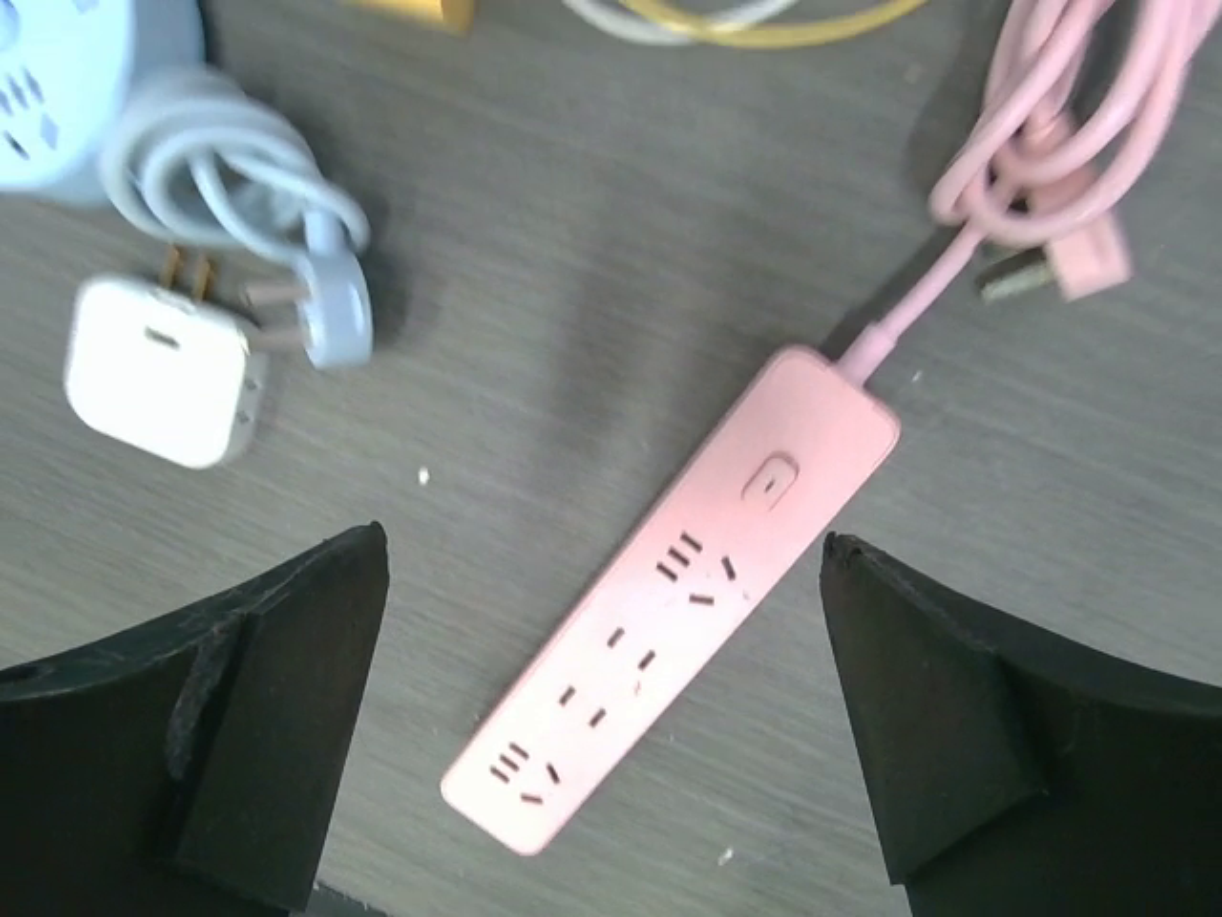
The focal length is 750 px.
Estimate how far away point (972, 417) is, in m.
0.24
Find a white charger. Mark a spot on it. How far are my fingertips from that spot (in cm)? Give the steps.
Where the fingertips would meet: pixel (599, 548), depth ~ 14.9 cm
White charger: pixel (167, 371), depth ~ 26.0 cm
Ahead = object depth - fingertip depth = 26.0 - 14.9 = 11.1 cm
Right of the fingertips ~ -15.4 cm
Down from the fingertips ~ -4.8 cm
Distance = sqrt(ahead**2 + right**2 + down**2) = sqrt(11.1**2 + (-15.4)**2 + (-4.8)**2) = 19.6 cm
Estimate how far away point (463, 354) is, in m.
0.26
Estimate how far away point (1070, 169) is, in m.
0.19
